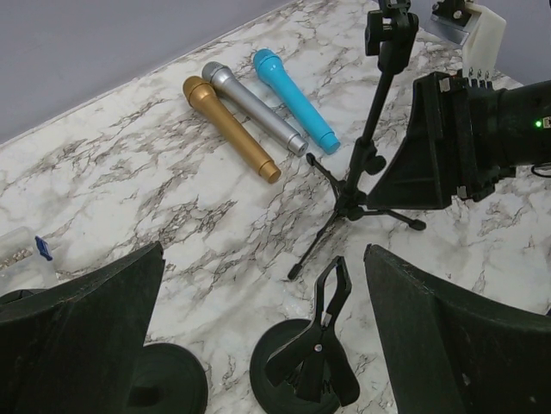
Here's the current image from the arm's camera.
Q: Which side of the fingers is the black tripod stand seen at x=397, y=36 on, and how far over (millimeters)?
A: Centering the tool tip on the black tripod stand seen at x=397, y=36 calls for a sideways translation of 86 millimeters to the right.
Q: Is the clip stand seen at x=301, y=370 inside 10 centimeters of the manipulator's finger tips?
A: yes
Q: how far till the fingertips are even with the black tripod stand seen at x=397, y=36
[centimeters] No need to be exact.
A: The along-axis distance from the fingertips to the black tripod stand seen at x=397, y=36 works out to 15 centimeters.
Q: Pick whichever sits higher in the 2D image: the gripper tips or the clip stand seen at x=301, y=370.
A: The gripper tips are higher in the 2D image.
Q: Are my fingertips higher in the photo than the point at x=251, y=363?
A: Yes.
